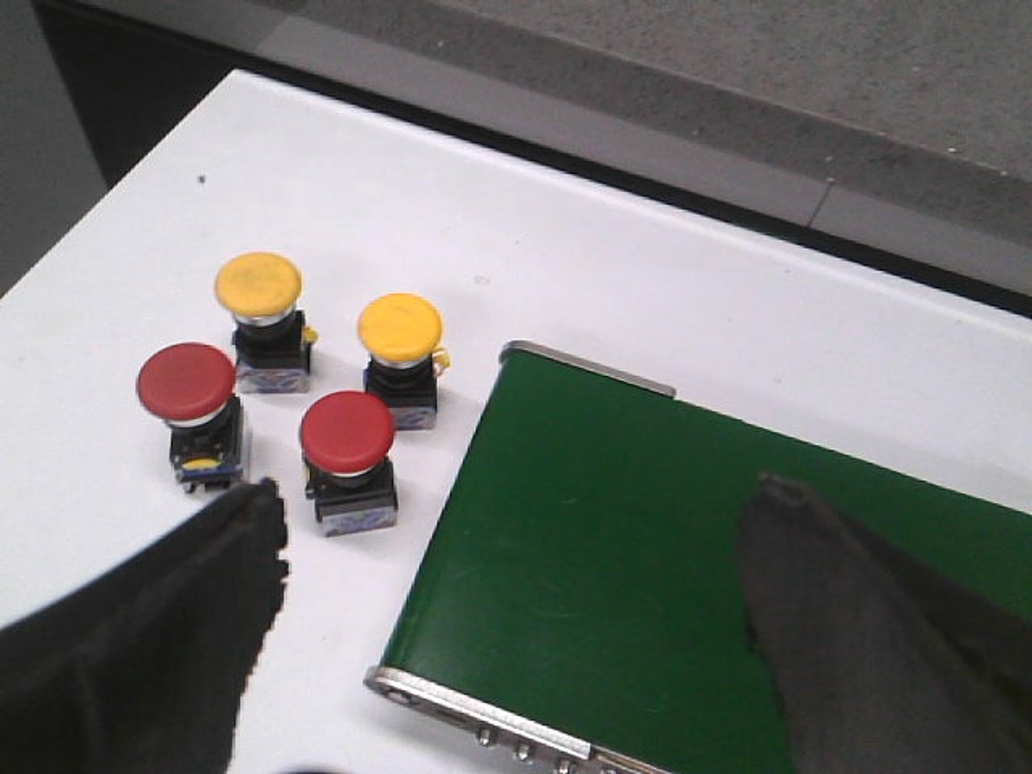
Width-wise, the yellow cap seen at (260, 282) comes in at 4cm.
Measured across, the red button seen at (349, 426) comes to 4cm.
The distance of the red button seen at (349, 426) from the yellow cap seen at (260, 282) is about 9cm.
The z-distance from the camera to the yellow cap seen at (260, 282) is 36cm.
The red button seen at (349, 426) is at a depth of 32cm.
